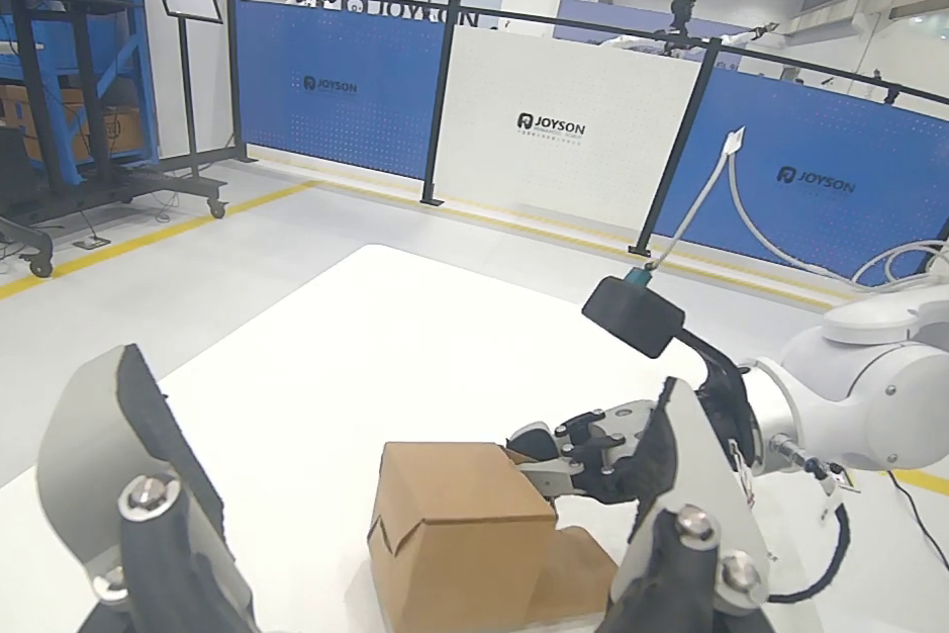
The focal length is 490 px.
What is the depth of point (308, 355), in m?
0.534
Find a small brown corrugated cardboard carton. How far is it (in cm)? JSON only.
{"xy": [470, 550], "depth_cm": 26.6}
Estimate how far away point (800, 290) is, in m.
2.837
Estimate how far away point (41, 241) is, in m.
1.755
